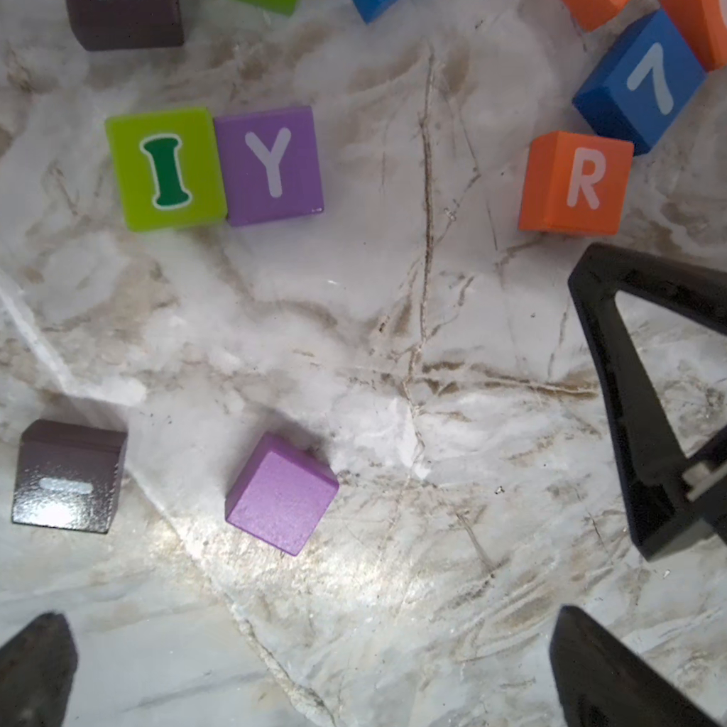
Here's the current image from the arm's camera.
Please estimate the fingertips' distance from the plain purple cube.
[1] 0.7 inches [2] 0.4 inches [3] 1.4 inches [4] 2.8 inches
[4]

